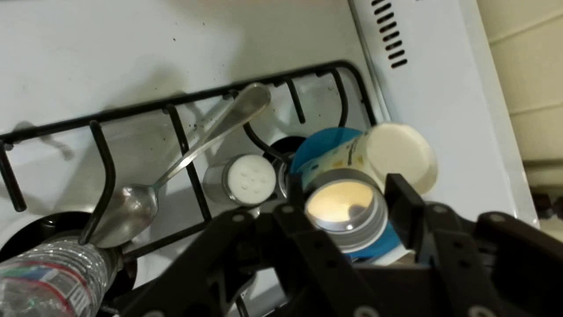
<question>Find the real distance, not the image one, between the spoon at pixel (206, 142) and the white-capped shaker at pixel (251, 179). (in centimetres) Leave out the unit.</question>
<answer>5.2</answer>
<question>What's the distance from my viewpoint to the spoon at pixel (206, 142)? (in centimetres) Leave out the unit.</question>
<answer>26.5</answer>
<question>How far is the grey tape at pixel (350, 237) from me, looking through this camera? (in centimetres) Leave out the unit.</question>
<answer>17.7</answer>
